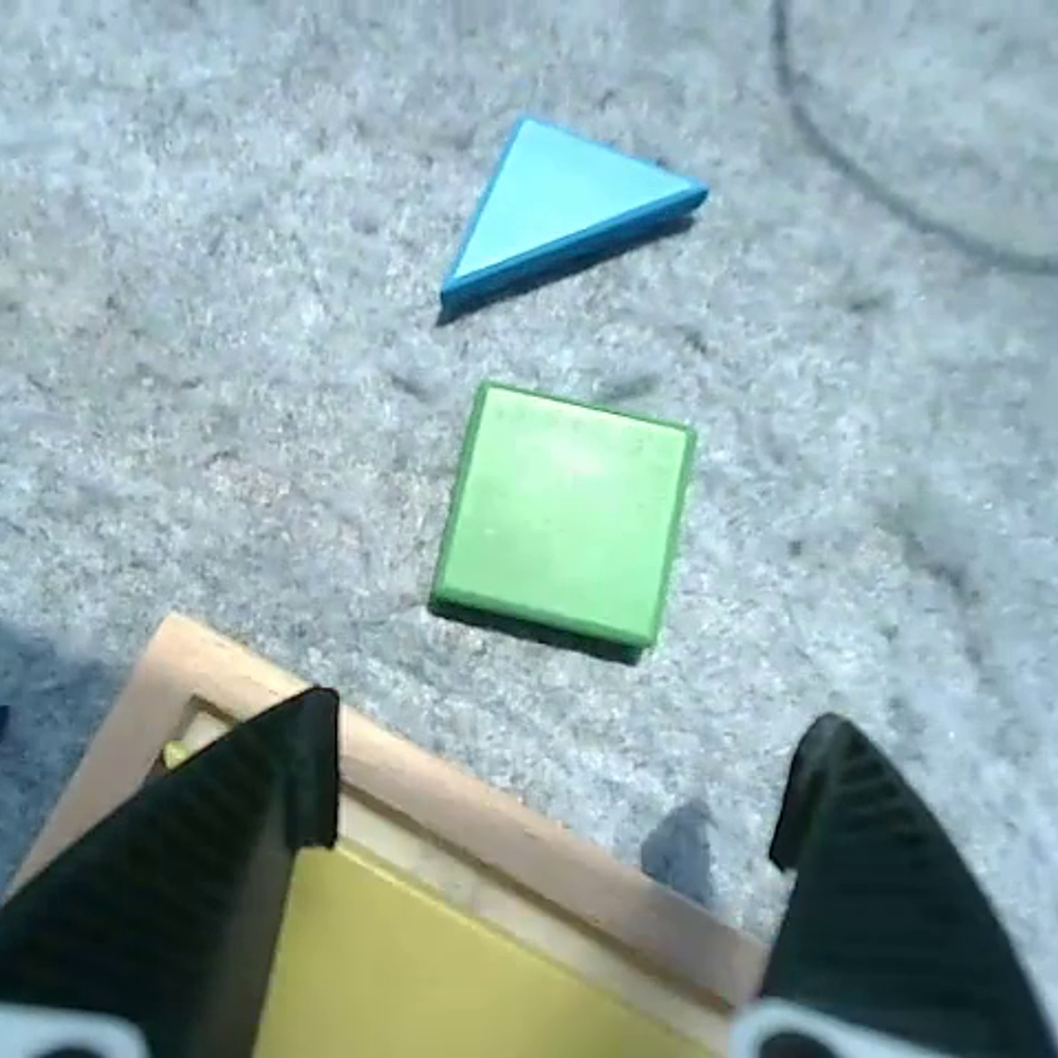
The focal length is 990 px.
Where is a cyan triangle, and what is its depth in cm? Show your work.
Location: (560, 203)
Opposite edges: (524, 121), (579, 258)
Size in the image = √((579 − 524)² + (258 − 121)²) = 148 px
Physical size ≈ 2.4 cm
Depth = focal length × physical size ÷ size in the image = 990 × 2.4 ÷ 148 = 16.1 cm
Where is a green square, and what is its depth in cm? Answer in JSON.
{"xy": [560, 514], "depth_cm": 15.3}
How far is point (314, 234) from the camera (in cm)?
17.2
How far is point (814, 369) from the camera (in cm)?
16.4
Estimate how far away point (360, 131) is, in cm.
17.4
